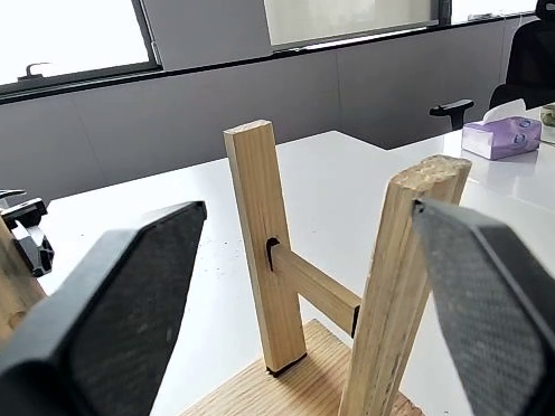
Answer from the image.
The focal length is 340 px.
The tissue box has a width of eight centimetres.
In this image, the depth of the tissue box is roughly sixty-nine centimetres.
